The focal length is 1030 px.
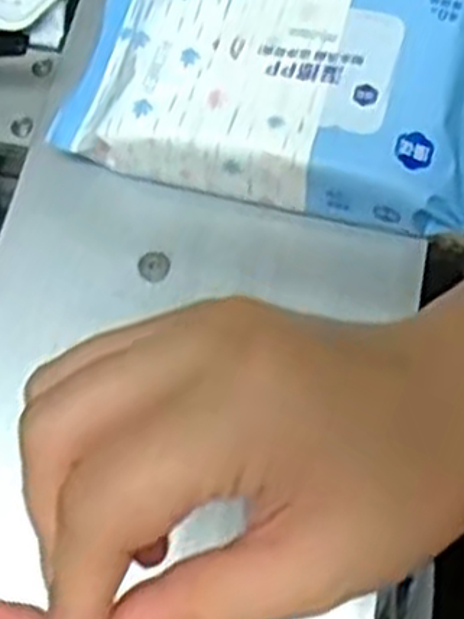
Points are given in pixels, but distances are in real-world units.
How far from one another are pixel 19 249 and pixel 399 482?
0.246 m

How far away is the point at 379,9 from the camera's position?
0.427 metres

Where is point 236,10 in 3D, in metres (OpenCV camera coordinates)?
(0.001, -0.128, 0.433)

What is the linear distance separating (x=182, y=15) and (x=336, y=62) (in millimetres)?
70

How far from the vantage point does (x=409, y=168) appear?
403 mm

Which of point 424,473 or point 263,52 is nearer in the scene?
point 424,473

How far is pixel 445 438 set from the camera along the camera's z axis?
25.1cm

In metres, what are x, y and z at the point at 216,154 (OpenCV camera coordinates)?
(-0.006, -0.062, 0.412)

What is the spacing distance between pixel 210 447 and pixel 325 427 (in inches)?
1.05

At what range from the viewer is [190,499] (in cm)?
22.2

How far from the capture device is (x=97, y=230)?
44.3cm

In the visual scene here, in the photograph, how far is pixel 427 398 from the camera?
253mm

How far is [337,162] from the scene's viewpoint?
40.6cm

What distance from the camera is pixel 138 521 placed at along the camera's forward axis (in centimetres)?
22.3

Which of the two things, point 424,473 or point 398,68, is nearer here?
point 424,473

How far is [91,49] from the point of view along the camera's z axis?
1.524 feet

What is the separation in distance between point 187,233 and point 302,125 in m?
0.072

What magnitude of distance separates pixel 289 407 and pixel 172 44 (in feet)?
0.813

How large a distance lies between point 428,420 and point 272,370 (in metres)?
0.049

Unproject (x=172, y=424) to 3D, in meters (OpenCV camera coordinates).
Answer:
(-0.012, 0.024, 0.222)
